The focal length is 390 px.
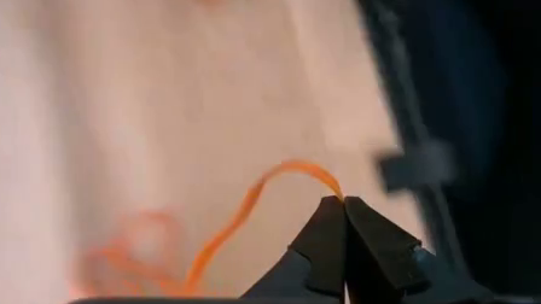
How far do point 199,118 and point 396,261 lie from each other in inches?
6.41

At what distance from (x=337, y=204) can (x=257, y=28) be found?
159 mm

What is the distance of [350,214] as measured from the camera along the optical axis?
9.1 cm

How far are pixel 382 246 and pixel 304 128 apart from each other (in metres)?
0.153

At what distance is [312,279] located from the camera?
63 mm

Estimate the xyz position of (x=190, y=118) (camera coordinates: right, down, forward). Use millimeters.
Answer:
(-42, -18, 213)

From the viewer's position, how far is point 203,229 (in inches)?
7.98

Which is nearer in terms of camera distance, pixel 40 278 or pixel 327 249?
pixel 327 249

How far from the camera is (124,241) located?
19.5 cm

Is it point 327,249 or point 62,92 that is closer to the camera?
point 327,249

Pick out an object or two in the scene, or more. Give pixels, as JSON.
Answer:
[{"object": "orange band", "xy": [255, 191]}]

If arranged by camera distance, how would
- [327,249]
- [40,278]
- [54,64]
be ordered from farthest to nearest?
1. [54,64]
2. [40,278]
3. [327,249]

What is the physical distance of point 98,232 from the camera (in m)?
0.194

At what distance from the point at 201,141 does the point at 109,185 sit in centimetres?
4.9

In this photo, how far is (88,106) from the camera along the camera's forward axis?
0.206 m

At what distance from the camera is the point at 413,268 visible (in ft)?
0.211

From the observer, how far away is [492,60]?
545 mm

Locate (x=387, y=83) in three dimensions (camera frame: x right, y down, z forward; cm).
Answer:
(7.3, -4.2, 23.8)
